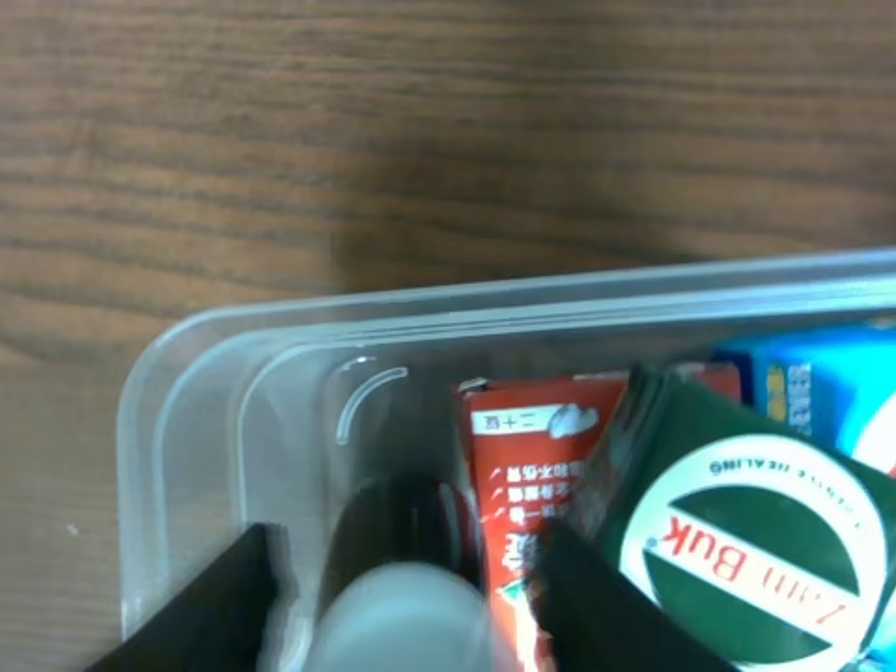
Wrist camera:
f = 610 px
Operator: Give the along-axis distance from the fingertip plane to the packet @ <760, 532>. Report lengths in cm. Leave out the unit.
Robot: 2.0
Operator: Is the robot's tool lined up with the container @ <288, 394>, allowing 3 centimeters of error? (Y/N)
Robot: N.
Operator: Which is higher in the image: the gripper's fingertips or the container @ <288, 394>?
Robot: The container @ <288, 394>.
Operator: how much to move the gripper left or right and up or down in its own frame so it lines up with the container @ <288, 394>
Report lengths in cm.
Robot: 3.4 to the left, 2.9 down
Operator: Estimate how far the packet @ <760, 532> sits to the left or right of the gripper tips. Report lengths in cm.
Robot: 7.3 to the right
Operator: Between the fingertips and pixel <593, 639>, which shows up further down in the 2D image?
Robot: Pixel <593, 639>.
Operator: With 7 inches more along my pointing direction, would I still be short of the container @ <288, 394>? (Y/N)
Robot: N.
